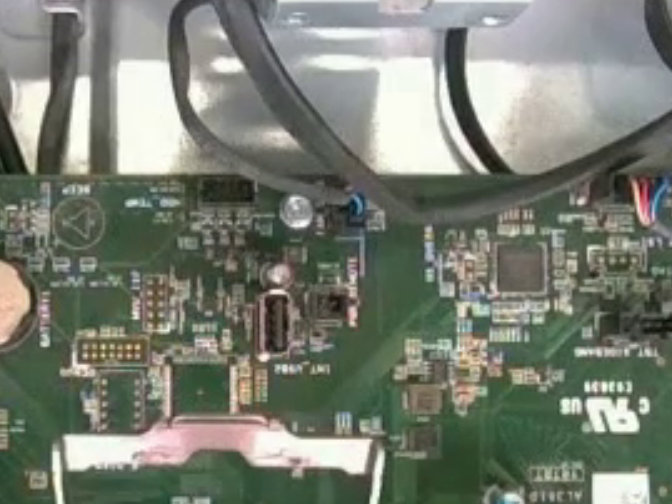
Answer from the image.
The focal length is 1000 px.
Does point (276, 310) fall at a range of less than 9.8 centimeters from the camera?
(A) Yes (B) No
B
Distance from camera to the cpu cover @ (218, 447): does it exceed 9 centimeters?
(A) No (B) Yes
B
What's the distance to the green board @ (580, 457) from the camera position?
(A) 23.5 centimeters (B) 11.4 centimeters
A
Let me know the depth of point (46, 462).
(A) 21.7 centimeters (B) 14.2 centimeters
A
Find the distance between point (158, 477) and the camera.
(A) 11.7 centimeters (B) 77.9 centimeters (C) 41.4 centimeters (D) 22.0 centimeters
D
